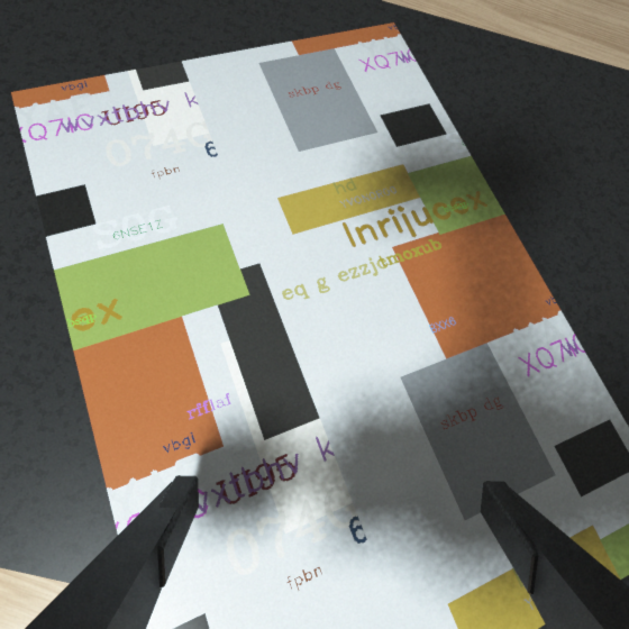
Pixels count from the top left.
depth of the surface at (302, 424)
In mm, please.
approx. 175 mm
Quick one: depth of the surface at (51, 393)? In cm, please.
approx. 16.7 cm
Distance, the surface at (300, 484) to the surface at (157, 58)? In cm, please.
approx. 22.2 cm
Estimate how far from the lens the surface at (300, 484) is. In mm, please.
approx. 167 mm
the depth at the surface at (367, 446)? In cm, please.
approx. 17.5 cm
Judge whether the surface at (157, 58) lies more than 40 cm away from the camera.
no
